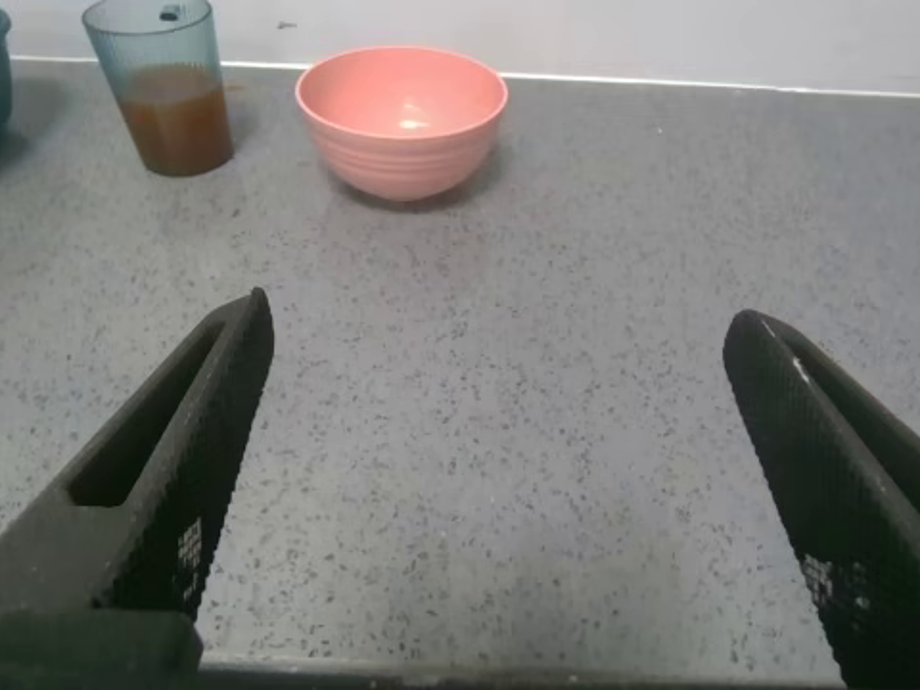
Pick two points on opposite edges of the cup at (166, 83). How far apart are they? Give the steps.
Actual size ≈ 7.4 cm
Opposite edges: (112, 92), (220, 76)
Size in the image = √((220 − 112)² + (92 − 76)²) = 109 px
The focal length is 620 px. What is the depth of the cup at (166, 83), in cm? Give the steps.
Depth = focal length × actual size ÷ size in the image = 620 × 7.4 ÷ 109 = 42.1 cm
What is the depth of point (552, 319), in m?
0.381
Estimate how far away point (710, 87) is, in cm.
62.5
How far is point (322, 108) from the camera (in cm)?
46.1
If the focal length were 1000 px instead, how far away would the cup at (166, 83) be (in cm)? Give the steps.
Depth = focal length × actual size ÷ size in the image = 1000 × 7.4 ÷ 109 = 67.9 cm
